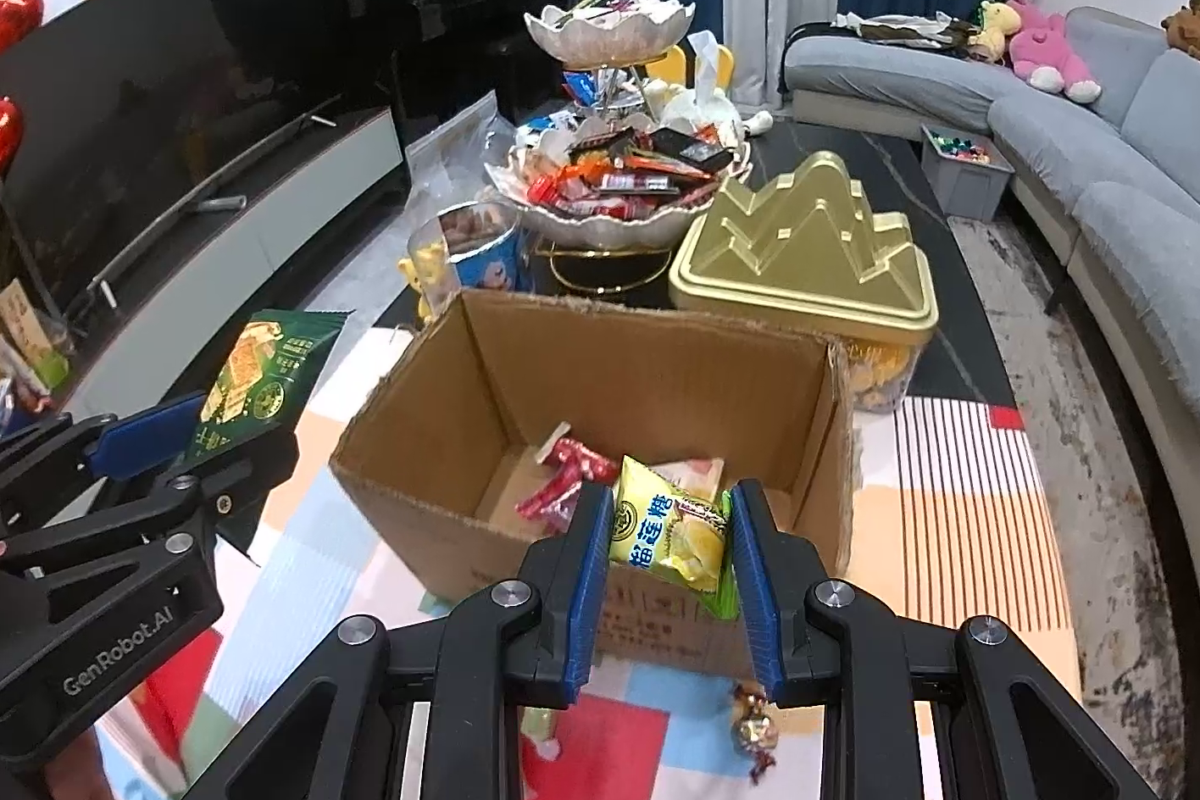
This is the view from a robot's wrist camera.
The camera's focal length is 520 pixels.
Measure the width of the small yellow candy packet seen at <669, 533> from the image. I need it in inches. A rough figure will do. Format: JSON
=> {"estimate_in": 1}
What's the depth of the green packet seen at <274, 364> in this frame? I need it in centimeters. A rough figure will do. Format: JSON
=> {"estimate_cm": 13}
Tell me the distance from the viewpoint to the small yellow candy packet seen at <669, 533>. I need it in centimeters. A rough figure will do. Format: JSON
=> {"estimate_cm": 10}
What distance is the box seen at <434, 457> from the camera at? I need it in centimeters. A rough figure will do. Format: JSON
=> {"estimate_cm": 29}
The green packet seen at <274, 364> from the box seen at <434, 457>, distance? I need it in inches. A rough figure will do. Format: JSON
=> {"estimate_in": 7}
